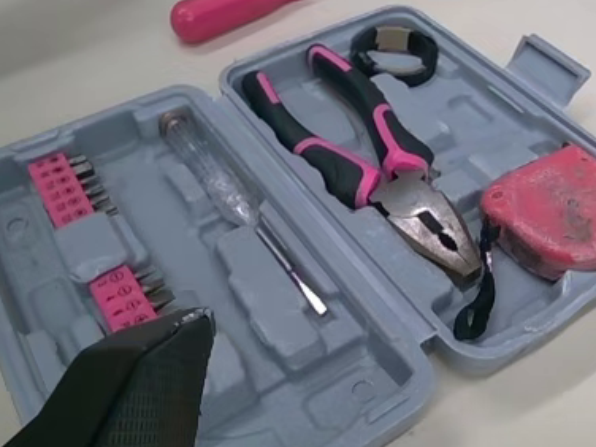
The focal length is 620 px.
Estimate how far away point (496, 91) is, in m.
0.309
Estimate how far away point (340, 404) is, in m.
0.216
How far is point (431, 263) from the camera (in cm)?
24.0
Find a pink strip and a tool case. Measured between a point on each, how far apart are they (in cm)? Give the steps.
Pink strip: at (61, 189), depth: about 26.4 cm
Tool case: at (309, 392), depth: about 22.2 cm
Difference across the image: about 13.4 cm
Depth difference = 26.4 - 22.2 = 4.2 cm
Straight-line distance = sqrt(difference across the image^2 + depth difference^2) = sqrt(13.4^2 + 4.2^2) = 14.0 cm
